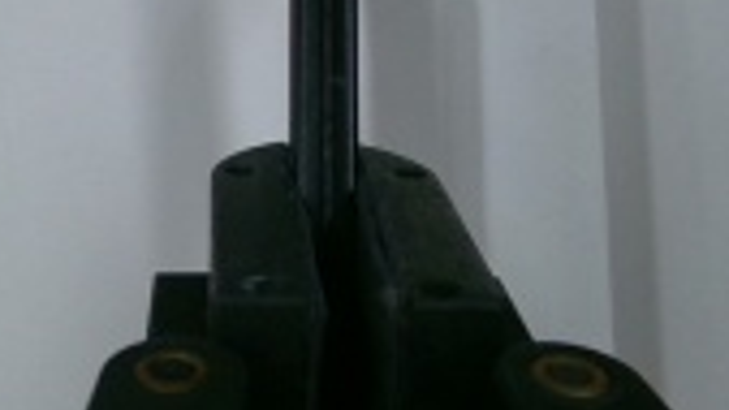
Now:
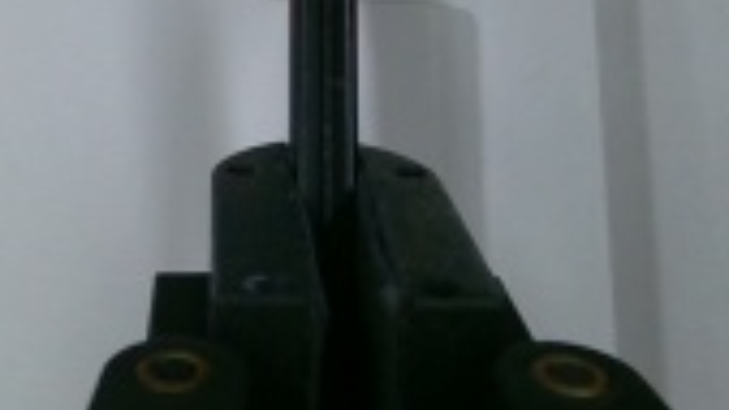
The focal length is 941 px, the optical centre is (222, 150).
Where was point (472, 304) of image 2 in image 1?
on the gripper
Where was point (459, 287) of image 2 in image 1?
on the gripper
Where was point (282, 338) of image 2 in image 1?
on the gripper
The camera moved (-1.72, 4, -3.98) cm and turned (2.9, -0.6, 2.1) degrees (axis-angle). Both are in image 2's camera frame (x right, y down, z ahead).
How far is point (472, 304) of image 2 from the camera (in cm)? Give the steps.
Same point in image 1: it moves with the camera, so can't triangulate
Depth by eye ≈ 7.7 cm
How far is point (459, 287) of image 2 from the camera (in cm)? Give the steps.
Same point in image 1: it moves with the camera, so can't triangulate
Depth by eye ≈ 7.9 cm
